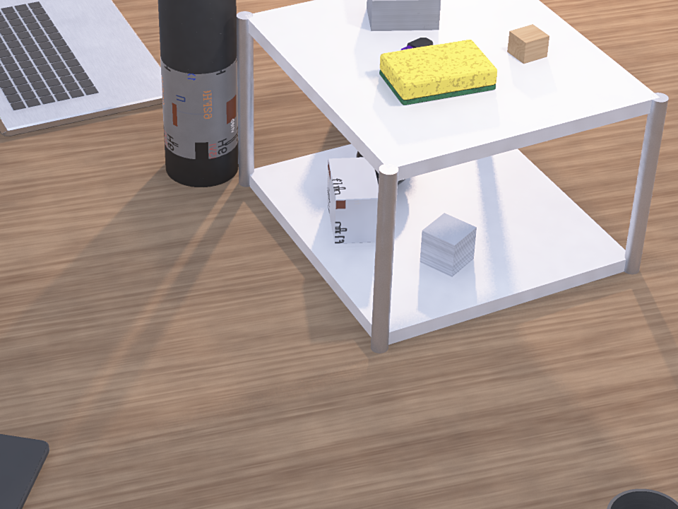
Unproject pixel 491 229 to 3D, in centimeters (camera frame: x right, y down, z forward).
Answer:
(17.3, -2.8, 185.0)

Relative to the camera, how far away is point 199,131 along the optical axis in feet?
6.184

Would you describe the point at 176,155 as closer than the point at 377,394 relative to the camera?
No

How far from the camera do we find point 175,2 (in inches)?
70.72

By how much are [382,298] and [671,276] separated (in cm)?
36.5

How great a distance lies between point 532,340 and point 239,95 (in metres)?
0.442

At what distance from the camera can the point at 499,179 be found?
193.1 centimetres

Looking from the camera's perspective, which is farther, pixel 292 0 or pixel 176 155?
pixel 292 0

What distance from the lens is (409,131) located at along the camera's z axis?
1.626 meters

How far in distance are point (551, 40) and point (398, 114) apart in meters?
0.235

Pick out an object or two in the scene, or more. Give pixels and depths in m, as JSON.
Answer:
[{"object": "box", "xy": [352, 200], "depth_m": 1.786}, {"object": "sponge", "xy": [438, 72], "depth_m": 1.670}]

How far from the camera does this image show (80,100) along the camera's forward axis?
2.059 metres

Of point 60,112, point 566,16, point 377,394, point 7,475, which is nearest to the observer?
point 7,475

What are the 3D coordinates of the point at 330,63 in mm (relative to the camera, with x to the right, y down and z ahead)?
(-9, -203, 1729)

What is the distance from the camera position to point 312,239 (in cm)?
182.6

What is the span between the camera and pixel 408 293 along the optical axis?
5.750ft

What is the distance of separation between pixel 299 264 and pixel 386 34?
27.0 cm

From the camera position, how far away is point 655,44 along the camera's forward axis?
223.6 cm
